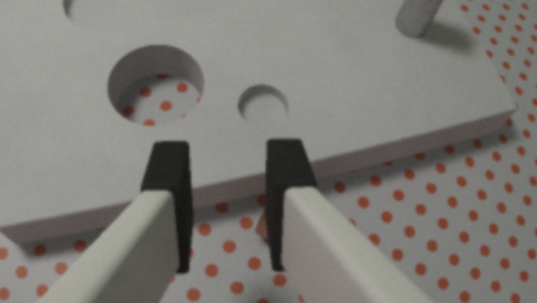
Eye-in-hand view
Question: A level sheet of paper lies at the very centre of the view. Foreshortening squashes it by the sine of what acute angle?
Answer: Around 63 deg

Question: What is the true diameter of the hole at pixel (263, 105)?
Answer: Around 17 mm

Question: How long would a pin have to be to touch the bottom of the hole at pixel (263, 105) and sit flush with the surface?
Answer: Around 5 mm

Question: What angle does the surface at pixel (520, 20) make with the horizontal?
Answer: Around 0 deg

